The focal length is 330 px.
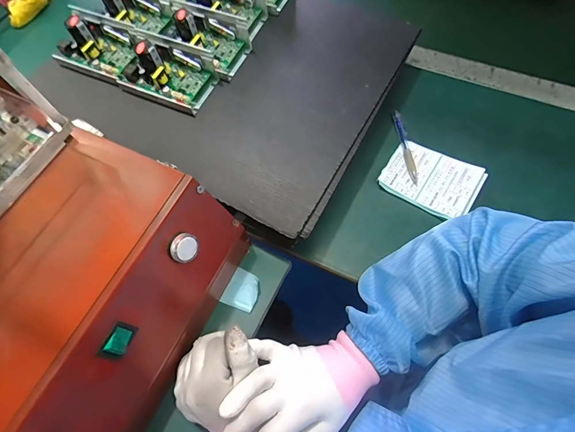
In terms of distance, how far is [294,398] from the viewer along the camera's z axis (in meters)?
0.33

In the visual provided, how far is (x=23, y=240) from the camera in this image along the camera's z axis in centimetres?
31.3

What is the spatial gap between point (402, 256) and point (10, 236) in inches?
16.28

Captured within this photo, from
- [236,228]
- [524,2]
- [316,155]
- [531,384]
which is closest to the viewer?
[531,384]

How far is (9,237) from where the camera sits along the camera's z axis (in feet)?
1.03

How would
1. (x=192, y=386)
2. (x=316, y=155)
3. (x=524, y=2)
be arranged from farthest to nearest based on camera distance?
(x=524, y=2)
(x=316, y=155)
(x=192, y=386)

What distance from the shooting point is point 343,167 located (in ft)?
1.41

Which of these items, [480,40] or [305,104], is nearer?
[305,104]

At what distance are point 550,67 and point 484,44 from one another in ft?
0.55

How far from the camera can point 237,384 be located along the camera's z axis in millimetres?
325

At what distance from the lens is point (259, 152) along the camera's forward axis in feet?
1.46

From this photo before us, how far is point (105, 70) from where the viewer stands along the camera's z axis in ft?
1.62

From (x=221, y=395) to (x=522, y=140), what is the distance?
524 mm

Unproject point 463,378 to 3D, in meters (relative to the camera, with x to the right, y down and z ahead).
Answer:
(0.157, 0.145, 0.297)

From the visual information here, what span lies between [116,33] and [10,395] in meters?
0.48

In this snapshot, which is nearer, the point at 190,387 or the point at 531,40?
the point at 190,387

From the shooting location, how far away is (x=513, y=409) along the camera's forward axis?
24.9 centimetres

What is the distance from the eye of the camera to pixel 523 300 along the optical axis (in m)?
0.29

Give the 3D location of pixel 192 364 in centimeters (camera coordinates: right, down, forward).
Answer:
(-10.0, 15.7, 35.0)

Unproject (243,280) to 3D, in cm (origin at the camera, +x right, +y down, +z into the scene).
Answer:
(-5.8, 8.5, 43.5)

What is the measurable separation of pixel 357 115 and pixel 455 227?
19.6cm

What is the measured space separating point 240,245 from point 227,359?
0.522 feet

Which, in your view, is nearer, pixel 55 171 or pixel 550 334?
pixel 550 334
